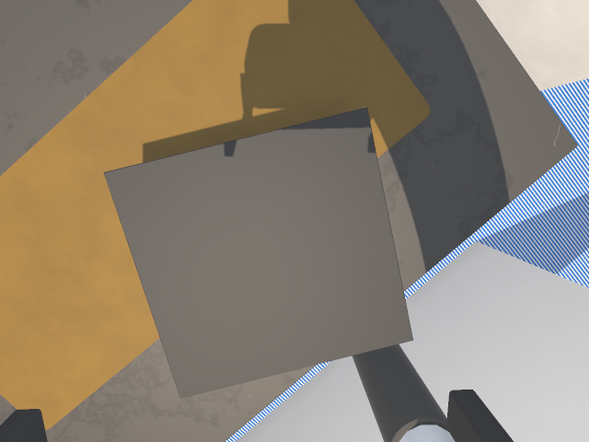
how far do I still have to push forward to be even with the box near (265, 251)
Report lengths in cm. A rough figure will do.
23 cm along the approach axis.
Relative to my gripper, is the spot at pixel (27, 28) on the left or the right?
It's left for the spot at pixel (27, 28).
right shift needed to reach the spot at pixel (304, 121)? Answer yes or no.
yes
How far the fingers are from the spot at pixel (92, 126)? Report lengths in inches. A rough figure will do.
My estimate: 15 in.
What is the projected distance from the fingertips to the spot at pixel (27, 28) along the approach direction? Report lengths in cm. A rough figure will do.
Looks like 33 cm.
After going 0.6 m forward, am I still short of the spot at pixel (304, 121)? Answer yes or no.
no
